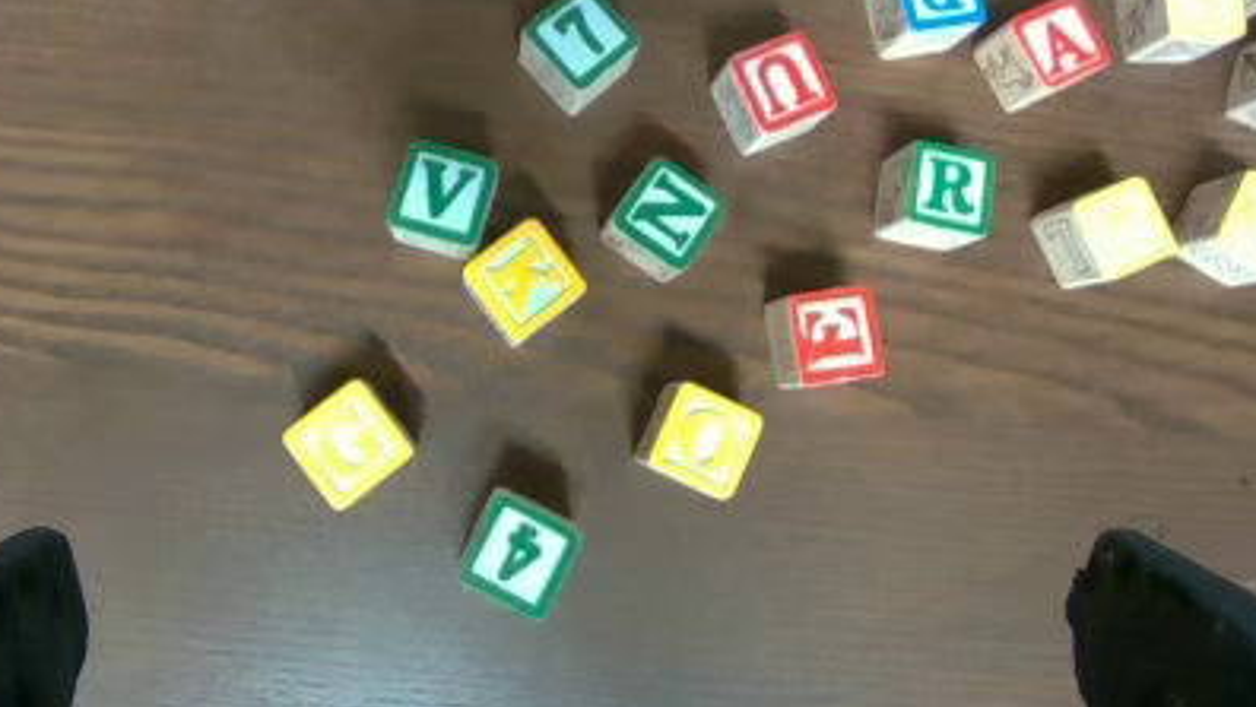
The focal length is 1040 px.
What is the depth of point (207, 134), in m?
0.364
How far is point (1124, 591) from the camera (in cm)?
8.8
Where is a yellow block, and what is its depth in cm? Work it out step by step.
Position in the image: (702, 435)
Endpoints: (652, 417), (751, 461)
Span in the image = sqrt((751 - 652)^2 + (461 - 417)^2) = 108 px
Real span ≈ 3.5 cm
Distance from the camera = focal length * real span / span in the image = 1040 * 3.5 / 108 = 33.7 cm
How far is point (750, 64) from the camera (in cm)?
35.5
